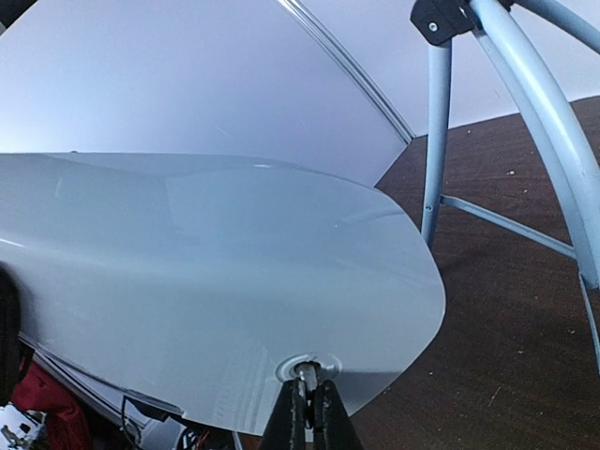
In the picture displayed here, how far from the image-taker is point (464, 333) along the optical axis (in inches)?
10.73

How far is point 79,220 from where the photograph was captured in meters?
0.073

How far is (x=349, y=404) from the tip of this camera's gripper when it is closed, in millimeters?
21

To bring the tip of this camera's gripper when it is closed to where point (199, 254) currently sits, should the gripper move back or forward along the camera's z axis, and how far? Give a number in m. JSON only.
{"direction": "back", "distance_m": 0.018}

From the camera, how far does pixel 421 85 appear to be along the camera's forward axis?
0.641 meters

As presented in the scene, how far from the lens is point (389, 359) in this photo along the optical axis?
0.092 meters

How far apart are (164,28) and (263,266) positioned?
744mm

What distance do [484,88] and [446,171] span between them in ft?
0.646

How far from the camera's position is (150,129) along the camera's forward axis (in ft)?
1.945

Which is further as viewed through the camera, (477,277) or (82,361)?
(477,277)

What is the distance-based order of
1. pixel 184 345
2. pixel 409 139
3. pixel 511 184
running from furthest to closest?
pixel 409 139 → pixel 511 184 → pixel 184 345

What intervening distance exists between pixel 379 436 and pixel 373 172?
2.092 feet

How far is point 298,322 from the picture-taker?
8.0 centimetres

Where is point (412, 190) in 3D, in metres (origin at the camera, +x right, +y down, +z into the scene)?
(0.201, -0.060, 0.565)

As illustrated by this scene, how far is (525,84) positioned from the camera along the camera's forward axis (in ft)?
0.281

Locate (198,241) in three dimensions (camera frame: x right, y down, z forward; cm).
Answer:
(-2.7, 0.5, 7.7)

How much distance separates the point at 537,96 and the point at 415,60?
0.617 meters

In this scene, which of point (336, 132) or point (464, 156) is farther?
point (336, 132)

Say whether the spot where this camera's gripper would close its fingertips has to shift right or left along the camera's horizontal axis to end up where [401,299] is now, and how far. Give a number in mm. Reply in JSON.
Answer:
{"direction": "right", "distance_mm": 26}

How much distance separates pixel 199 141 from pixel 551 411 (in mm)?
697

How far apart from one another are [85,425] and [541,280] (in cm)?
81.5

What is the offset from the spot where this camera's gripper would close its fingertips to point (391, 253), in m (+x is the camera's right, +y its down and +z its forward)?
(0.025, -0.045, 0.003)

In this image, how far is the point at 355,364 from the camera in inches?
3.56

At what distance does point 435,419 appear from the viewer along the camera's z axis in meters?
0.224

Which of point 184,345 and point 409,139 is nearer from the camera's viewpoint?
point 184,345

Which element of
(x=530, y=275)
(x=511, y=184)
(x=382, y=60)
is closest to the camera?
(x=530, y=275)

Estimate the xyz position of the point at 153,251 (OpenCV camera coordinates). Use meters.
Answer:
(-0.037, 0.007, 0.072)
